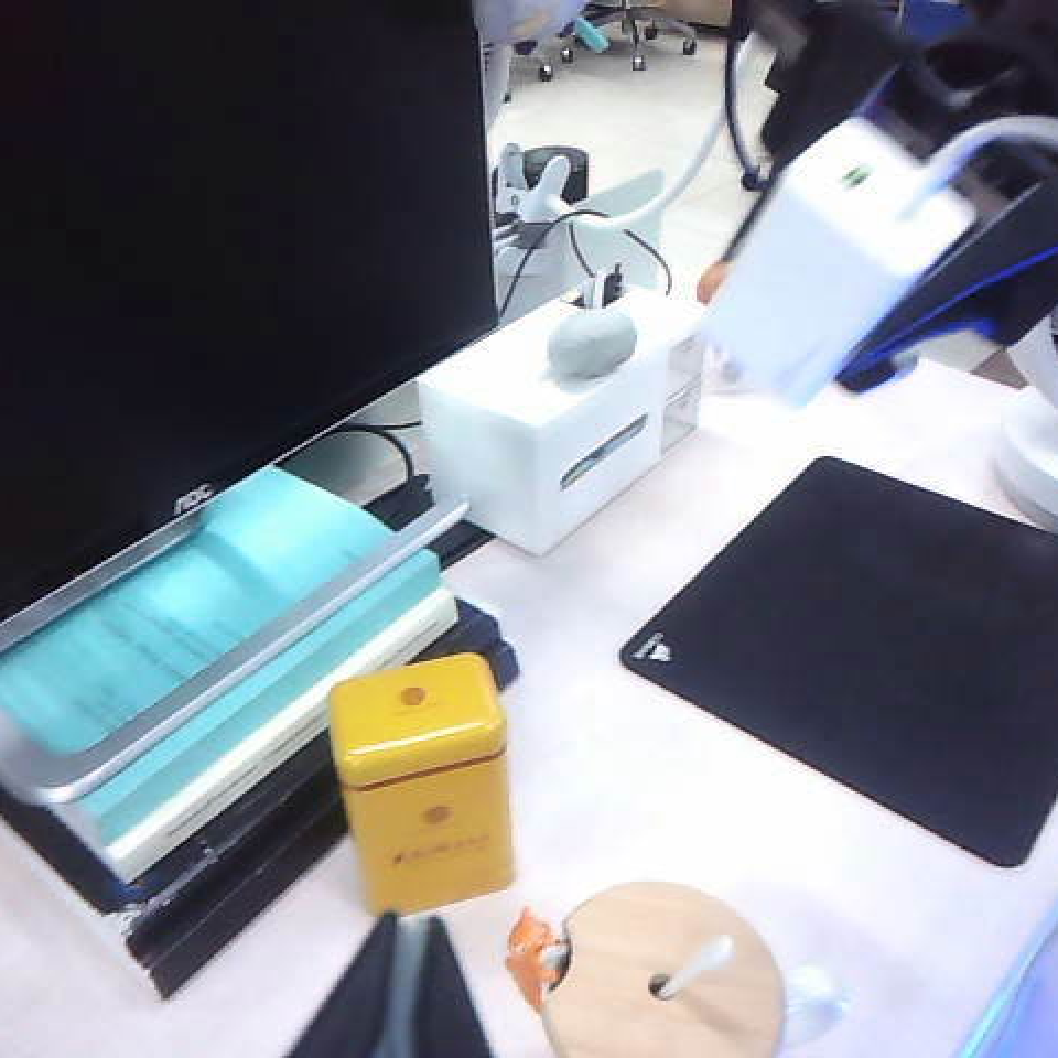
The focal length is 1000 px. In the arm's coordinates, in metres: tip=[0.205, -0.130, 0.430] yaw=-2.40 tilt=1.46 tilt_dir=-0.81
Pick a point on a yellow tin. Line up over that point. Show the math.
Yellow tin: at (426, 785)
Spot straight below the gripper: below the image
Offset right in the image ≈ -0.066 m
Offset up in the image ≈ 0.273 m
Image right, in the arm's axes = (cos(yaw), sin(yaw)) = (cos(-2.40), sin(-2.40)) = (-0.737, -0.675)
Image up, in the arm's axes = (-sin(yaw), cos(yaw)) = (0.675, -0.737)
Move = offset right * image right + offset up * image up = -0.066 * (-0.737, -0.675) + 0.273 * (0.675, -0.737) = (0.233, -0.157) m
Target = tip + move = (0.205, -0.130) + (0.233, -0.157) = (0.438, -0.287) m
Distance to move = sqrt(0.233^2 + (-0.157)^2) = 0.281 m
Lined up to begin with (within 0.02 m)? 0.281 >= 0.02, so no
